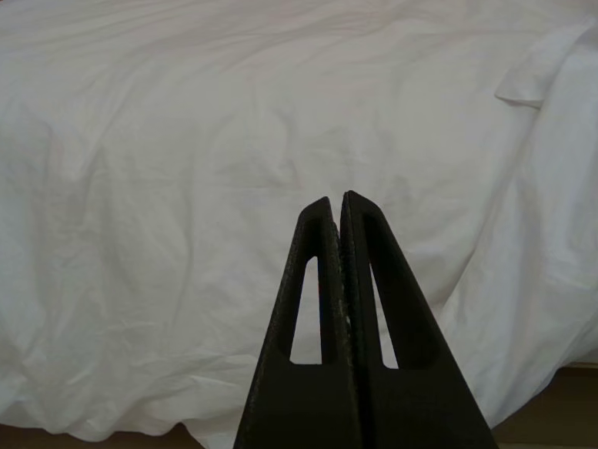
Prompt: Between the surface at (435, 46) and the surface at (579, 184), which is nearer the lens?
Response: the surface at (579, 184)

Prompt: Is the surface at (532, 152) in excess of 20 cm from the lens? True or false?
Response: true

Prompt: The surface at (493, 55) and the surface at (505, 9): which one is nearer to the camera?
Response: the surface at (493, 55)

